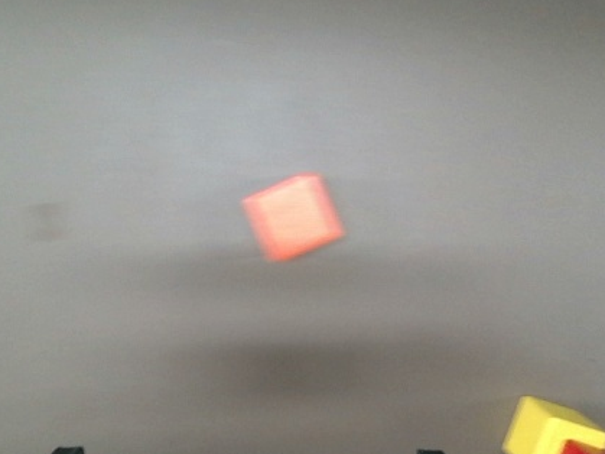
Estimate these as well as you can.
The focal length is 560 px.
the point at 67,395 depth (from camera): 441mm
Euclidean distance the point at 171,130 to the point at 74,268: 133mm
the point at 54,81 z distance from camera: 427mm
range to the point at 114,185: 434mm
